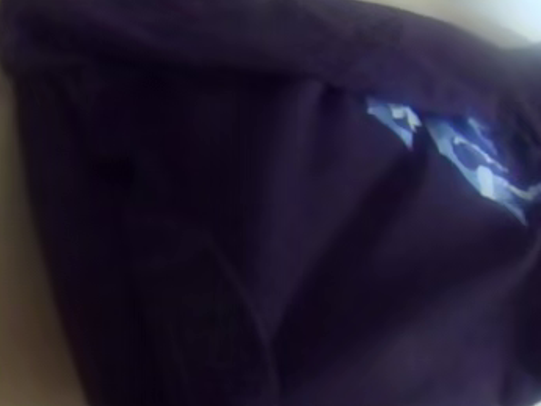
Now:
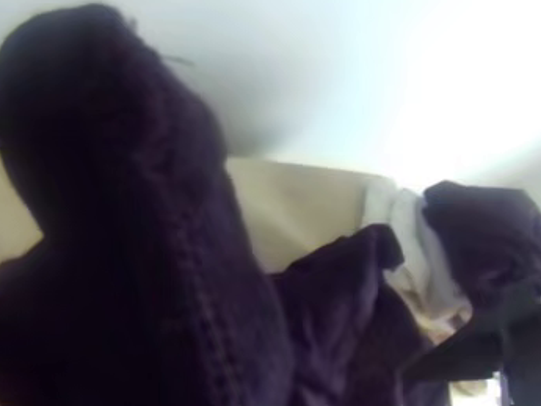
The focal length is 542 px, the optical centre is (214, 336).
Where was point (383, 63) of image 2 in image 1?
out of view
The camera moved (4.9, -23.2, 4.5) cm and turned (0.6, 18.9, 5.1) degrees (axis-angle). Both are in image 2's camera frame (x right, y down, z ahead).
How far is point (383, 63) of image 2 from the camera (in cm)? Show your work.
In image 1: out of view, so can't triangulate
Depth by eye ≈ 67.7 cm
